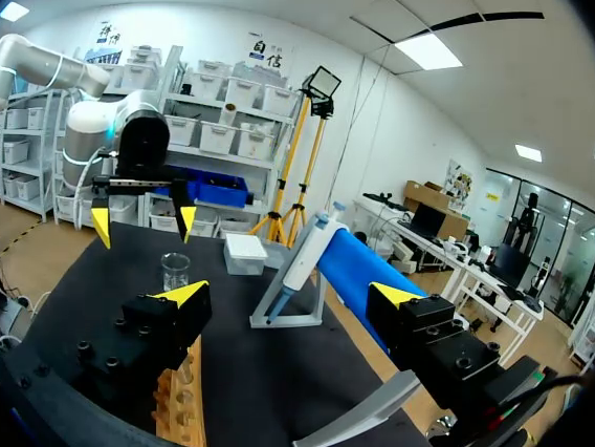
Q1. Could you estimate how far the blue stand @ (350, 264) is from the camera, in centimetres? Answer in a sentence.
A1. In this image, the depth of the blue stand @ (350, 264) is roughly 27.0 centimetres.

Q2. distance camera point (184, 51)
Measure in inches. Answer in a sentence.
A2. The estimated depth of point (184, 51) from the camera is 61.2 inches.

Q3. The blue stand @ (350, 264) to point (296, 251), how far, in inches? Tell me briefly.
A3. Straight-line distance, the blue stand @ (350, 264) to point (296, 251): 5.1 inches.

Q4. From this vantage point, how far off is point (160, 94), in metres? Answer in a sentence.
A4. Point (160, 94) appears at a camera distance of 1.300 metres.

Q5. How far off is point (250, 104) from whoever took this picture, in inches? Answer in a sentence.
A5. Seen from the camera, point (250, 104) lies at a depth of 64.1 inches.

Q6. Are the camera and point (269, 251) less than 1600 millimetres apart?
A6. Yes

